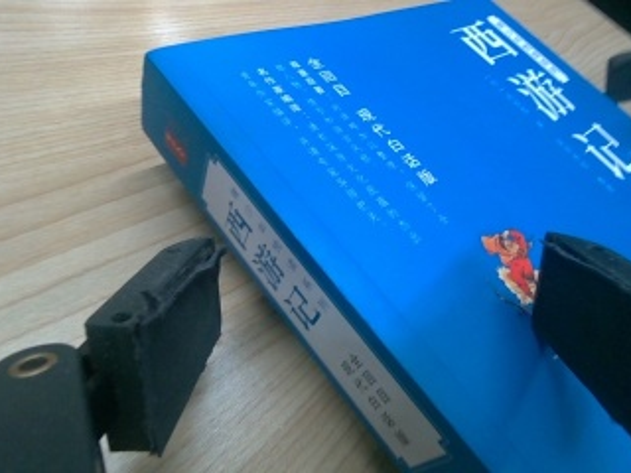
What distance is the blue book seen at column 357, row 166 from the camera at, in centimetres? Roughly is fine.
11 cm.
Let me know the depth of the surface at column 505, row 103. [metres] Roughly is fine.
0.16 m.
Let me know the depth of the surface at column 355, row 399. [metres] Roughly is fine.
0.10 m.
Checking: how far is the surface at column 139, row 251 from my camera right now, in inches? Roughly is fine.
5 in.
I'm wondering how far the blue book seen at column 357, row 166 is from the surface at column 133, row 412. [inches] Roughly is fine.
3 in.
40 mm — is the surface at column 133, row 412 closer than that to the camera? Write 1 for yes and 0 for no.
0
